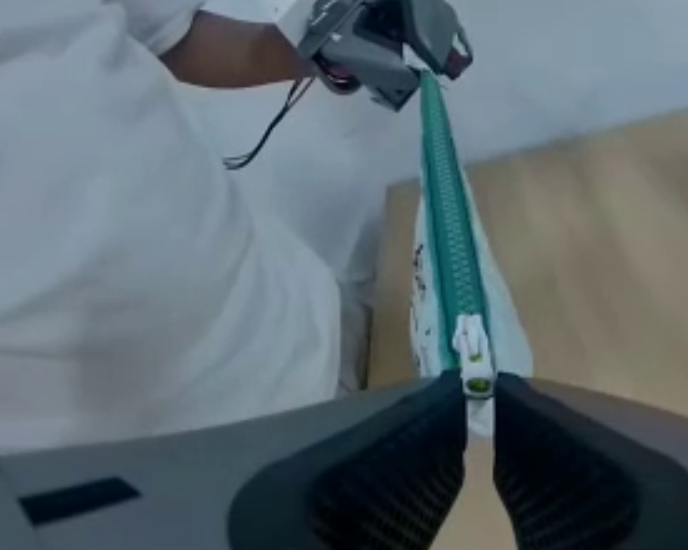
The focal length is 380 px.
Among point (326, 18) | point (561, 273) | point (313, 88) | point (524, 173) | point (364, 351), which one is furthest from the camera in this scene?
point (313, 88)

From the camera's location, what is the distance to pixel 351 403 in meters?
0.095

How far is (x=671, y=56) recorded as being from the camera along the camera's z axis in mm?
458

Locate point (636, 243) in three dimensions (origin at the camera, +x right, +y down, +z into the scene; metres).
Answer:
(0.338, -0.023, 0.356)

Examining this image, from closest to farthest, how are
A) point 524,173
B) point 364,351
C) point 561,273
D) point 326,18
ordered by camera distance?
1. point 326,18
2. point 561,273
3. point 364,351
4. point 524,173

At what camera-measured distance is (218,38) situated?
0.399 meters

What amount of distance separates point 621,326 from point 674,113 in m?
0.470

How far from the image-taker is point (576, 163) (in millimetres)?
496

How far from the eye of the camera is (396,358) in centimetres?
43.2

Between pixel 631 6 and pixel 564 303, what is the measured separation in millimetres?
581

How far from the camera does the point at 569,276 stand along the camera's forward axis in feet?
1.263

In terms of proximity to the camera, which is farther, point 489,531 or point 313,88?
point 313,88

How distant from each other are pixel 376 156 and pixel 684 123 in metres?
0.599

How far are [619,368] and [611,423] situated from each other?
0.304 meters

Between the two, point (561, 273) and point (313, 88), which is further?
point (313, 88)

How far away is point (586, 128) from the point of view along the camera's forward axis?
1.975 ft

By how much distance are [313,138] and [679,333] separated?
0.705m

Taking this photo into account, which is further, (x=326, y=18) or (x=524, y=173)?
(x=524, y=173)

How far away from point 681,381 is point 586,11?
2.050 ft

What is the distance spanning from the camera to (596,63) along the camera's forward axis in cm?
51.4

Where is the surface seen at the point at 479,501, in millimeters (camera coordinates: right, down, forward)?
(103, 203, 306)

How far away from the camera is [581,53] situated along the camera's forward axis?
20.14 inches

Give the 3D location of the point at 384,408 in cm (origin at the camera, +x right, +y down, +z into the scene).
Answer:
(0.8, 3.2, 9.2)
